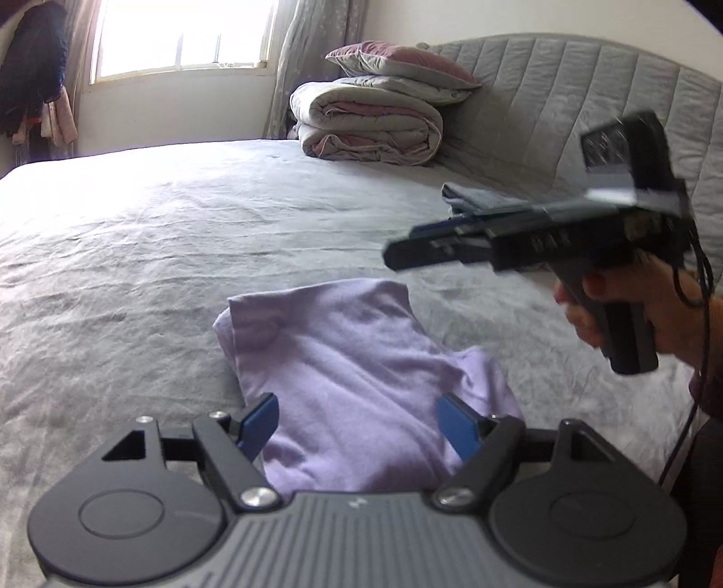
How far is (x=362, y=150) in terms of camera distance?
3.411 feet

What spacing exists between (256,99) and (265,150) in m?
1.40

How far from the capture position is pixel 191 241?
0.39m

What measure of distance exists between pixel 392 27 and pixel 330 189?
1881mm

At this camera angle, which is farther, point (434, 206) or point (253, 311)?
point (434, 206)

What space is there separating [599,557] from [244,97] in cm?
266.6

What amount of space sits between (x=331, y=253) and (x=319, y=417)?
26.6 centimetres

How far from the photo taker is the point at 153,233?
0.40m

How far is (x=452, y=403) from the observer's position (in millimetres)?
138

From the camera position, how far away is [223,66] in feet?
5.94

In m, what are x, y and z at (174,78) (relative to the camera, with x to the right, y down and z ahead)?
(-1.292, -1.690, 1.681)

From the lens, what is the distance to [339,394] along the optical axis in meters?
0.20

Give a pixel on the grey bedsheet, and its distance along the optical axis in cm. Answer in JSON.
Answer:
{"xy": [135, 253], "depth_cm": 35.2}

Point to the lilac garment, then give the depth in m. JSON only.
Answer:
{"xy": [356, 362], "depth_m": 0.222}

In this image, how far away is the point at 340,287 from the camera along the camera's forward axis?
26.9 cm

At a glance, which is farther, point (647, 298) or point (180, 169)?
point (180, 169)

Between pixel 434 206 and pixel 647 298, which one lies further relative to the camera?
pixel 434 206

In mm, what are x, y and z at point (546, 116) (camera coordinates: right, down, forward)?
(584, -621, 791)

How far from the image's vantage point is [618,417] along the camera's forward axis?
9.01 inches
